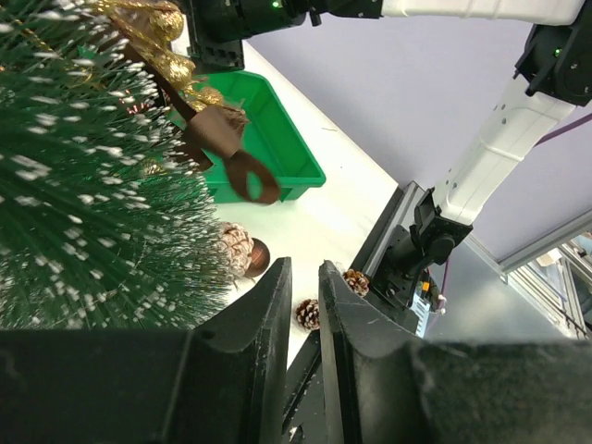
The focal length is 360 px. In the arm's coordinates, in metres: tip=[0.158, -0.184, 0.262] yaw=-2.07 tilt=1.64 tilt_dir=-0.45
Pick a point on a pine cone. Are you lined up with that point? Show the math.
Pine cone: at (307, 314)
Going straight down, the gripper lands at: (157, 424)
Error right in the picture ≈ 0.137 m
Error up in the picture ≈ 0.140 m
Picture right, in the arm's axes = (cos(yaw), sin(yaw)) = (cos(-2.07), sin(-2.07)) = (-0.479, -0.878)
Picture up, in the arm's axes = (-sin(yaw), cos(yaw)) = (0.878, -0.479)
Move = error right · picture right + error up · picture up = 0.137 · (-0.479, -0.878) + 0.140 · (0.878, -0.479) = (0.057, -0.187) m
New position = tip + move = (0.158, -0.184) + (0.057, -0.187) = (0.215, -0.371) m
Length of the move = √(0.057² + (-0.187)²) = 0.195 m
Lined up (within 0.02 m)? 0.195 ≥ 0.02, so no
